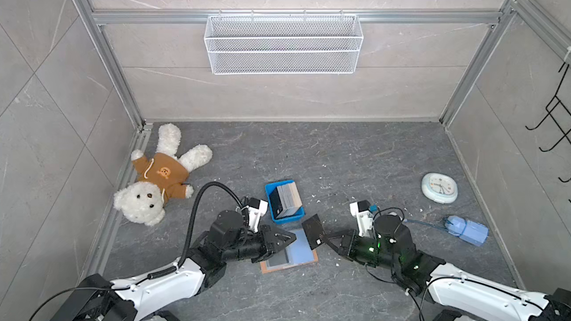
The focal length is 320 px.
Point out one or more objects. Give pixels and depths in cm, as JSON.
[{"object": "blue card box", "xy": [284, 196], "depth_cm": 96.4}, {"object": "blue dish brush toy", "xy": [463, 228], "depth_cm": 90.2}, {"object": "stack of credit cards", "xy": [285, 199], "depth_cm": 95.4}, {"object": "white teddy bear brown shirt", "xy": [163, 175], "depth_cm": 97.8}, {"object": "white round clock", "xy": [438, 188], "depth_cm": 101.1}]
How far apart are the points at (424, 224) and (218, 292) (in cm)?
61.8
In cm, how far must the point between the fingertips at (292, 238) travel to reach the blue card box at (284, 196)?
18.1
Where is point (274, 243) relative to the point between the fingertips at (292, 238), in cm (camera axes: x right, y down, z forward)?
-4.3, -0.5, -5.9
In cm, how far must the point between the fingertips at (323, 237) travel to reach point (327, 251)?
10.7
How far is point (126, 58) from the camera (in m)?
1.067
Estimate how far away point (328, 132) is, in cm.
120.1
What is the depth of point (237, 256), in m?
0.716
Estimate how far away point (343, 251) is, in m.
0.727
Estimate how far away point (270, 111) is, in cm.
124.5
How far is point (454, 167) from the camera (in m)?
1.102
